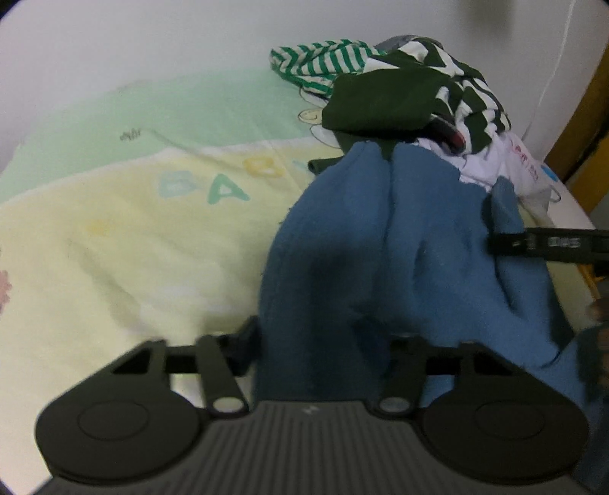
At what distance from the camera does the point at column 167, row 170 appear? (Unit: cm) About 24.1 centimeters
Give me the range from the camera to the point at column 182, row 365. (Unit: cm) About 8.4 centimeters
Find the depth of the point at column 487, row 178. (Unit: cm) About 26.7 centimeters
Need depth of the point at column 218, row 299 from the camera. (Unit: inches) About 7.0 inches
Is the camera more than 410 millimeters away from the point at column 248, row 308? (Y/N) N
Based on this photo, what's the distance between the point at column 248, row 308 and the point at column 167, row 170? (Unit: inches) About 6.5 inches
